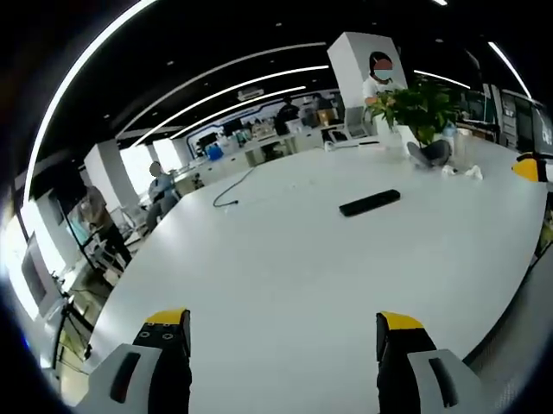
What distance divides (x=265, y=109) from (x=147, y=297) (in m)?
5.46

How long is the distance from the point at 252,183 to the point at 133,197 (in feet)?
13.09

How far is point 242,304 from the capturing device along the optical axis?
25.0cm

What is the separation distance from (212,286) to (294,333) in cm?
18.1

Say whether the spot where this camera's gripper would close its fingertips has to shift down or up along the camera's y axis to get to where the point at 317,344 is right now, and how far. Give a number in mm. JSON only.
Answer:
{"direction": "down", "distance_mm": 88}

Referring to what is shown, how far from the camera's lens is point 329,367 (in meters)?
0.14

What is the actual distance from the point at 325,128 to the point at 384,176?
2.37 m

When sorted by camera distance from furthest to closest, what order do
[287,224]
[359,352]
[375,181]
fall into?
1. [375,181]
2. [287,224]
3. [359,352]

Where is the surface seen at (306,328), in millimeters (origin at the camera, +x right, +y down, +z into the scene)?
(24, 129, 193)

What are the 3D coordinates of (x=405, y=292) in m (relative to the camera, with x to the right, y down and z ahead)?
(0.151, 0.090, 0.183)

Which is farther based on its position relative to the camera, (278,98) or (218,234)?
(278,98)

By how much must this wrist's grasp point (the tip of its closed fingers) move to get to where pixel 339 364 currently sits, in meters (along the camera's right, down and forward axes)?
(0.057, 0.098, 0.017)

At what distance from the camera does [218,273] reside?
1.080 ft

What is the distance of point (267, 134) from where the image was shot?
345.9 centimetres

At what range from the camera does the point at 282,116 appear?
3197 millimetres

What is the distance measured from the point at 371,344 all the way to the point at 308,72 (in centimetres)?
580.6

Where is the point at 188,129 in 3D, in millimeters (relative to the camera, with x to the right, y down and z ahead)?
(-3052, -2869, 4587)

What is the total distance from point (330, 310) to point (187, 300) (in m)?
0.26

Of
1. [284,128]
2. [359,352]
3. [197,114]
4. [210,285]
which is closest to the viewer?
[359,352]

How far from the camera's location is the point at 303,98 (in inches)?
174.38

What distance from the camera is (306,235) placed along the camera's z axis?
1.156 feet

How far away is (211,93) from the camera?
363.0 centimetres

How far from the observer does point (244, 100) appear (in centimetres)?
449.4

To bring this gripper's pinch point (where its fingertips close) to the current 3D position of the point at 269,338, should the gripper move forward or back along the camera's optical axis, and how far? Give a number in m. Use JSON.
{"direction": "forward", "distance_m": 0.068}

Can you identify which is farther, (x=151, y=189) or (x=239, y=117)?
(x=239, y=117)

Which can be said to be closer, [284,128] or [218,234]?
[218,234]

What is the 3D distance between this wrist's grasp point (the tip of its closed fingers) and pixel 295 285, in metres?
0.14
